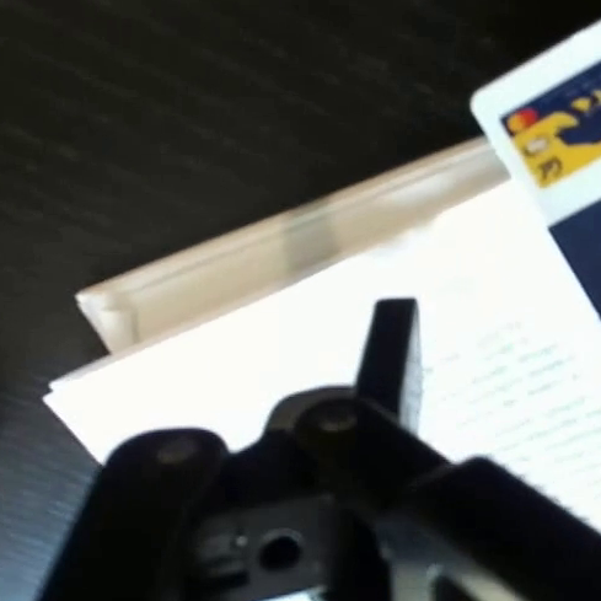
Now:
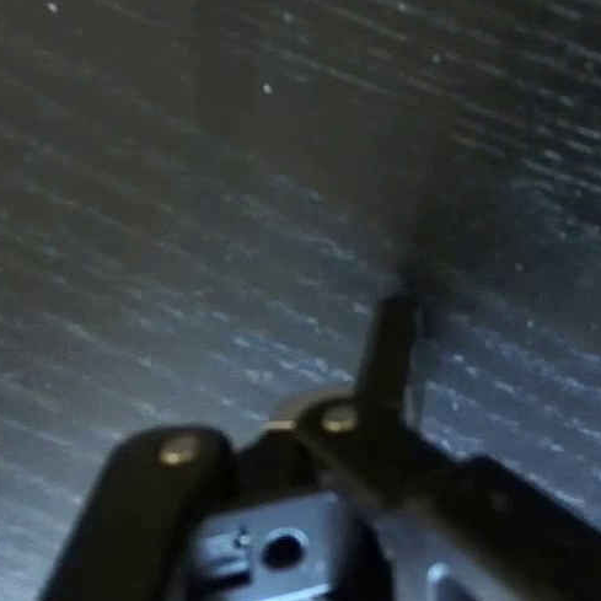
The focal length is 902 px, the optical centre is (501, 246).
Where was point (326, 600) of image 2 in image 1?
on the gripper
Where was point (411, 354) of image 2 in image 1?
on the gripper
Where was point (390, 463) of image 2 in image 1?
on the gripper
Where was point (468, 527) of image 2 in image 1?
on the gripper
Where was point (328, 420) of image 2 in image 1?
on the gripper
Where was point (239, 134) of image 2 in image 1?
out of view
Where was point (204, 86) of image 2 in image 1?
out of view
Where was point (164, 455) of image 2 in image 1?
on the gripper
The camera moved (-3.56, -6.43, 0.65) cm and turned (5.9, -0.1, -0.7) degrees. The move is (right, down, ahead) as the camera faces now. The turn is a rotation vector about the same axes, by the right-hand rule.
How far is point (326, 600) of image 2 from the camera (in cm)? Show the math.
In image 1: it moves with the camera, so can't triangulate
Depth ≈ 11.5 cm
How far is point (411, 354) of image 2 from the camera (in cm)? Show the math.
In image 1: it moves with the camera, so can't triangulate
Depth ≈ 13.7 cm
